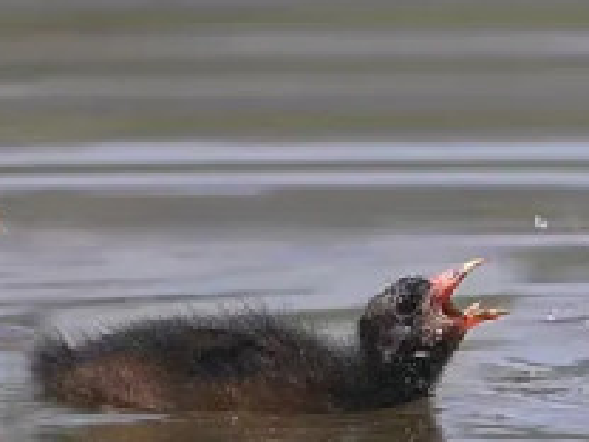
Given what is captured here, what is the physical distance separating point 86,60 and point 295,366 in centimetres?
721

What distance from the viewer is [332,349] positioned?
10892 millimetres

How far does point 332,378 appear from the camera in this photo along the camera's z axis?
10.8 m

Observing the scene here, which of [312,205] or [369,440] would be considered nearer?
[369,440]

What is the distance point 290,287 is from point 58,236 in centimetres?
125

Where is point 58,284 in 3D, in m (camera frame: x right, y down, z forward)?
(-0.66, 0.18, 12.88)

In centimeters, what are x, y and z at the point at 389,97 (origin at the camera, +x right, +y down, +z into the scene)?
(35, -45, 1676)

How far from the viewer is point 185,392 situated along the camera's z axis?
1071 centimetres

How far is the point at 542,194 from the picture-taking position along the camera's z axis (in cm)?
1447

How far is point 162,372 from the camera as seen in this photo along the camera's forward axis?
10.7 meters

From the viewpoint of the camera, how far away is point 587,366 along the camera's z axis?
11.4 m

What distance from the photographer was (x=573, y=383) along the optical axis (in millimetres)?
11132

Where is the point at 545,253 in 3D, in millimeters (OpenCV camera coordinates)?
(725, 94, 13248)

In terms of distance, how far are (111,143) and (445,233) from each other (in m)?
2.34

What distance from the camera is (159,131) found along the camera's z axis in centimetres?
1585

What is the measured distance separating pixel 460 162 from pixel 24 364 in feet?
11.9

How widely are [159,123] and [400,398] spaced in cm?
532

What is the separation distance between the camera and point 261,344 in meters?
10.8

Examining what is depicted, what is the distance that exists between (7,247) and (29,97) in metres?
3.25
